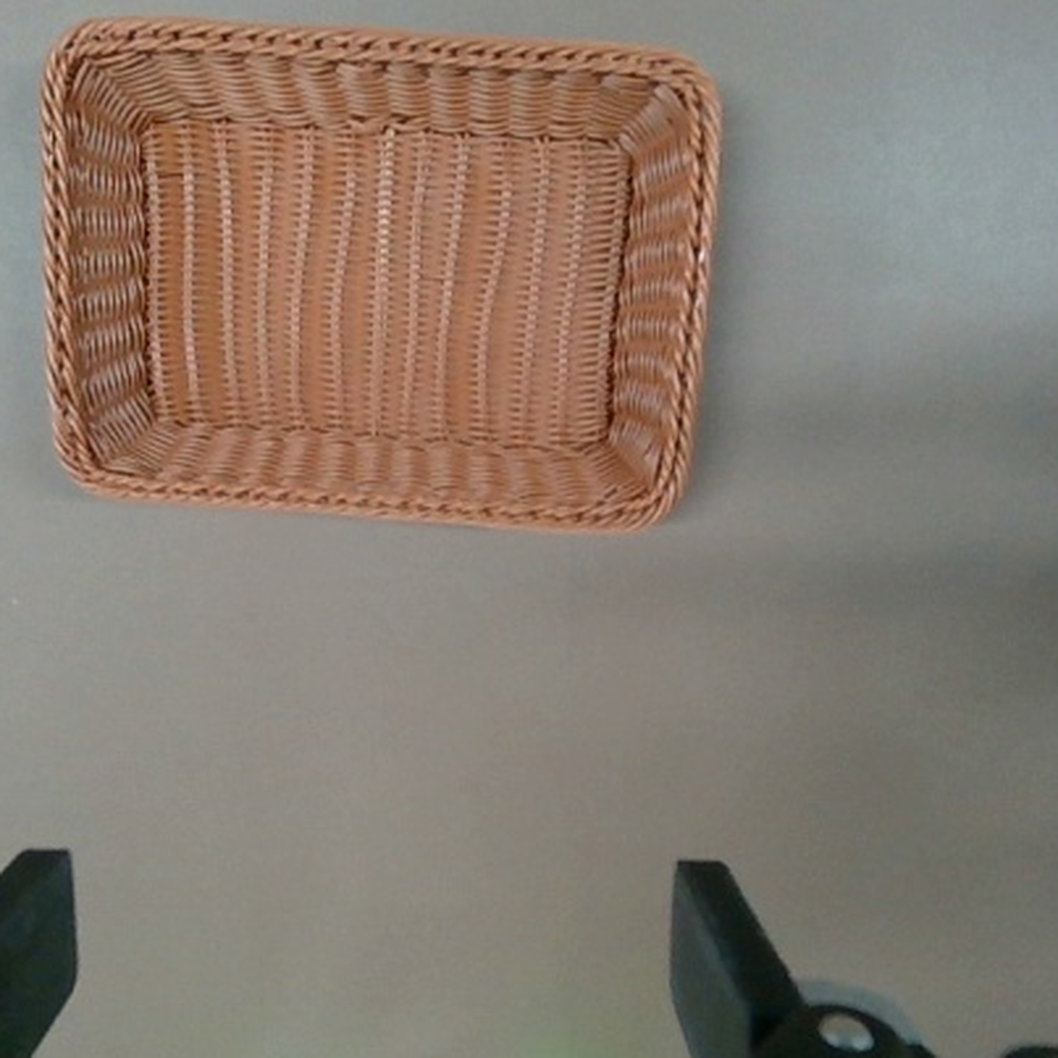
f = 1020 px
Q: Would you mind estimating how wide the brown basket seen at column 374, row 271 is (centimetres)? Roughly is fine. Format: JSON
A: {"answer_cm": 25}
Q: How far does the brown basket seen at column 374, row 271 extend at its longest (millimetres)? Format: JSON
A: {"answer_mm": 344}
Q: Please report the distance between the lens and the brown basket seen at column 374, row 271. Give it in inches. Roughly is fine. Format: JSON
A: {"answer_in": 23}
